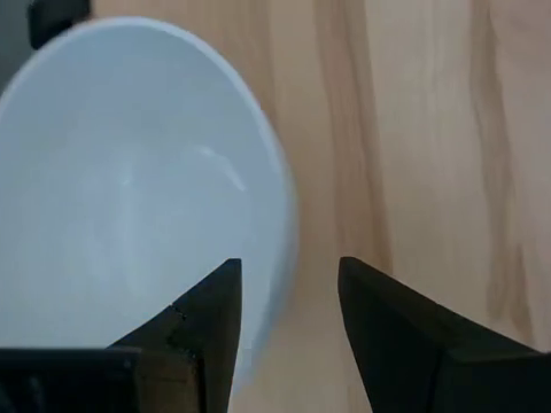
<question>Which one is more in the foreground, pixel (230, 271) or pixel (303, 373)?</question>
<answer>pixel (230, 271)</answer>
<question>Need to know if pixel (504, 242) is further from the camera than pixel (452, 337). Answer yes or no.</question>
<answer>yes</answer>
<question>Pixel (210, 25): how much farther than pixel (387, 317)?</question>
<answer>13.3 cm</answer>
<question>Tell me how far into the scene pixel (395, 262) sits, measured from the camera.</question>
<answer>16.6 cm</answer>
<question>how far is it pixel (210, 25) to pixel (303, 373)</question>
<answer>19.4 cm</answer>
